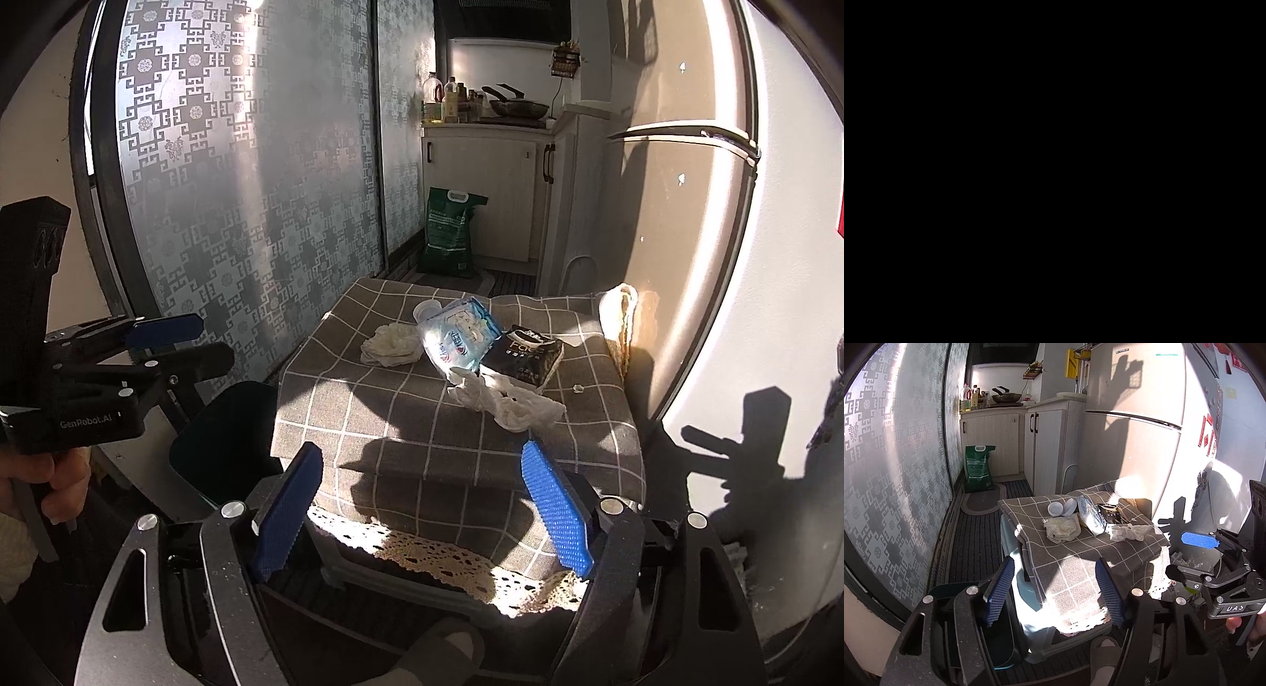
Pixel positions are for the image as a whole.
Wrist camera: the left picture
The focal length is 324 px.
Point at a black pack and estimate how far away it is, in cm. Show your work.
Position in the image: (528, 356)
Endpoints: (490, 347), (554, 369)
Size in pixels = sqrt((554 - 490)^2 + (369 - 347)^2) = 68 px
Real size: about 5.6 cm
Distance = focal length * real size / size in pixels = 324 * 5.6 / 68 = 26.7 cm
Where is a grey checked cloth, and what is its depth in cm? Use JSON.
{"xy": [400, 418], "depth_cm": 21.9}
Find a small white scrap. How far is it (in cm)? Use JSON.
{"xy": [577, 388], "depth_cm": 24.1}
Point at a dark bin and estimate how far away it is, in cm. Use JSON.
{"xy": [226, 442], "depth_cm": 49.9}
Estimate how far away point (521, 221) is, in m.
1.360
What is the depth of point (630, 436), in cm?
19.6
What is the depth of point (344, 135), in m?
0.790
